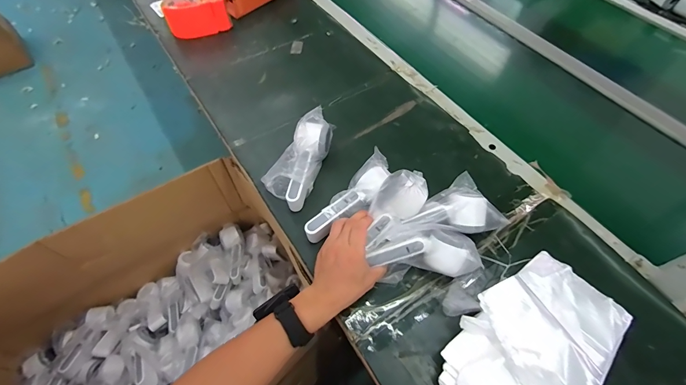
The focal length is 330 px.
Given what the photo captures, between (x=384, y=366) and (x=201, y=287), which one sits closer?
(x=384, y=366)

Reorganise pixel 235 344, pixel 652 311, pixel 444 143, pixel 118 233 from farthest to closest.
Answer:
pixel 118 233 > pixel 444 143 > pixel 652 311 > pixel 235 344

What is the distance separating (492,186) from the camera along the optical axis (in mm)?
584

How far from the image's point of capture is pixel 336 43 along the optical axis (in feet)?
2.67

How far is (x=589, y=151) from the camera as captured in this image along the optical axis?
1706mm

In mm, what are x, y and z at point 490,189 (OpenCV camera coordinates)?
(258, -5, 578)

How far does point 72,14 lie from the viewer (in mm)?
2168

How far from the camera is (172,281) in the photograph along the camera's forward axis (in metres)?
0.91

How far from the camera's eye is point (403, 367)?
438 millimetres

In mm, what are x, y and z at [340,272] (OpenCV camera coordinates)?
(-2, 106, 440)

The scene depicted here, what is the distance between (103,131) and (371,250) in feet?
5.70

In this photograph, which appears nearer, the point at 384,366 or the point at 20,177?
the point at 384,366

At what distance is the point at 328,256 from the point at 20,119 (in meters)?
2.05

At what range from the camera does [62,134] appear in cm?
164.6

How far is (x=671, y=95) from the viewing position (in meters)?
1.58

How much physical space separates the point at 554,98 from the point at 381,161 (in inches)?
70.08

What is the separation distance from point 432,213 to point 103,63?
87.80 inches

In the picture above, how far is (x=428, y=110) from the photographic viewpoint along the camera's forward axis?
2.243 ft

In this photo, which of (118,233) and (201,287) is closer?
(118,233)

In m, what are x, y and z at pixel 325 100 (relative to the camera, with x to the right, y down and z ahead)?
(-0.037, -0.197, 0.713)

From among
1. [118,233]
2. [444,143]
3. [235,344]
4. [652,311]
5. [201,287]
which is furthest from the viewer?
[201,287]

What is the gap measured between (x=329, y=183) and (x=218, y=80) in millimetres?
372

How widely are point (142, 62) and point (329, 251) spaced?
202.8 centimetres
